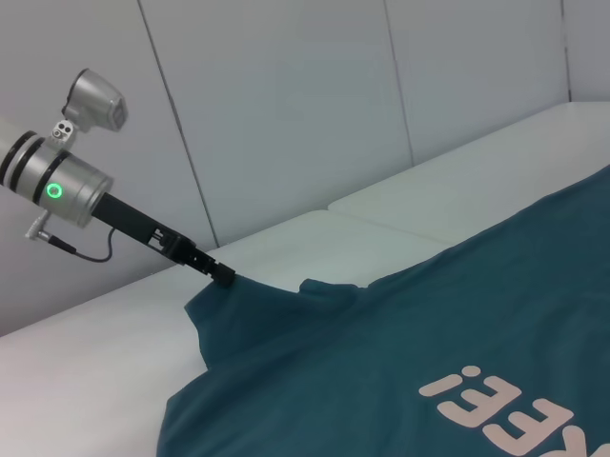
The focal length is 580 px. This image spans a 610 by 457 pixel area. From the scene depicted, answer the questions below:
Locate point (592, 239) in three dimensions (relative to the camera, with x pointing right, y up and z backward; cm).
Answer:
(29.1, -0.9, -60.2)

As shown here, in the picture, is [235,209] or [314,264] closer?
[314,264]

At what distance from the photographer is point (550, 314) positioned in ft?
1.616

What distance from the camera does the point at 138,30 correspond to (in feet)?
2.644

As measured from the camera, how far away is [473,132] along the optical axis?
3.615ft

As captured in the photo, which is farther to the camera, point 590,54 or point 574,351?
point 590,54

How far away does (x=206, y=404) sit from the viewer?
1.600 ft

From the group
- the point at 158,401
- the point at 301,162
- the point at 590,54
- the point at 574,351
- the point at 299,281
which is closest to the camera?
the point at 574,351

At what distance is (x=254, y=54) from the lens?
885mm

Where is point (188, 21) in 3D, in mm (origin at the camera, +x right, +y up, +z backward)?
(-176, 301, -834)

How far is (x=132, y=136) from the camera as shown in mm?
832

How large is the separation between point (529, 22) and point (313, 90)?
47.6 cm

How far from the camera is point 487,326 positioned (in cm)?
49.9

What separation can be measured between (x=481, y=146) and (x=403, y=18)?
0.265 meters

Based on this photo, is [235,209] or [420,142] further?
[420,142]

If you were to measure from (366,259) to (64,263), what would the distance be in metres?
0.436

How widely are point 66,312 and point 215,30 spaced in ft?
1.498

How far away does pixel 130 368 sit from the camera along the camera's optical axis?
60.3 centimetres

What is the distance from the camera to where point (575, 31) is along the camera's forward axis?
1121 millimetres

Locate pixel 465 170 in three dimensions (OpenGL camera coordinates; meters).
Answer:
(0.251, 0.097, -0.940)

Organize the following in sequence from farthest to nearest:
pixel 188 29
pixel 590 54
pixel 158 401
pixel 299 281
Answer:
pixel 590 54 → pixel 188 29 → pixel 299 281 → pixel 158 401

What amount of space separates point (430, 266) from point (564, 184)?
266 mm

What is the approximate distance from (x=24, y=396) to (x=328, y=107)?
0.611 m
